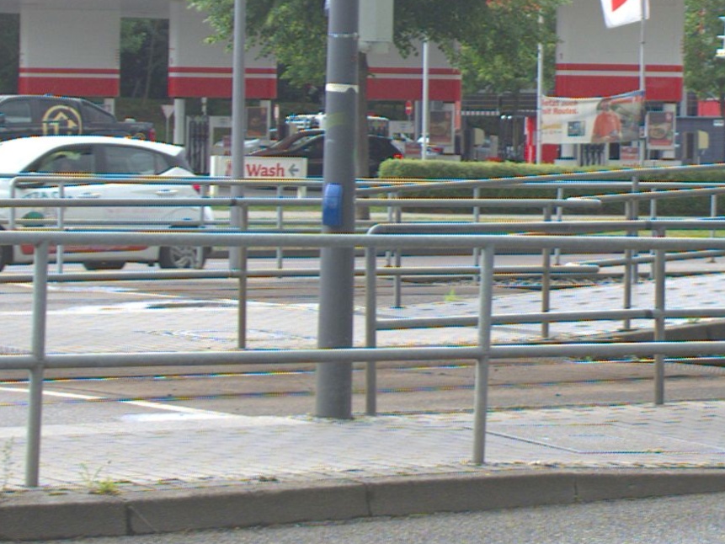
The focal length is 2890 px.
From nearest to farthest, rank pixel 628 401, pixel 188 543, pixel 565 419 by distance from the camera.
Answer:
pixel 188 543 → pixel 565 419 → pixel 628 401

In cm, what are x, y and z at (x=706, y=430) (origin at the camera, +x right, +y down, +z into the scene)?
(159, 73, 1338)

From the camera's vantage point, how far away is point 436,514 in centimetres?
1049

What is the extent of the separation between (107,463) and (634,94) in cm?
5617

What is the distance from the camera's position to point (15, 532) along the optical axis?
9544 millimetres

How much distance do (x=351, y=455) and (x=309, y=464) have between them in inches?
14.3

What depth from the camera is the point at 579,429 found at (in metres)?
13.1

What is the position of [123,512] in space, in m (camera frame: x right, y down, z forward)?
(-0.81, 0.81, 9.80)

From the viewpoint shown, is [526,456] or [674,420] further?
[674,420]

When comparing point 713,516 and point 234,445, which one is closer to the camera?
point 713,516

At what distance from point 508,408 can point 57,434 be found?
2618 millimetres

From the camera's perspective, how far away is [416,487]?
10.6 meters

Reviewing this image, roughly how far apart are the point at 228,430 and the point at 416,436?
81 cm

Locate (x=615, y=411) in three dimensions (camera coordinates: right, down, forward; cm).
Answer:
(121, 66, 1377)

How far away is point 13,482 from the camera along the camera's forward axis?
10024 millimetres

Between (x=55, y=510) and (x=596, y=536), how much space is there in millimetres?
1988

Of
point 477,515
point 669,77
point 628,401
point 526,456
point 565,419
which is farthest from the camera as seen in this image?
point 669,77

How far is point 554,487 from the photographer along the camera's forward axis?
1088 cm

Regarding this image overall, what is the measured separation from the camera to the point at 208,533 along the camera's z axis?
391 inches

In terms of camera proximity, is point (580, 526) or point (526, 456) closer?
point (580, 526)

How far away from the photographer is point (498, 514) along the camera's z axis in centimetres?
1065

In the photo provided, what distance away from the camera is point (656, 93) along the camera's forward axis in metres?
66.8

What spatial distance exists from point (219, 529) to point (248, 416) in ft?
10.6
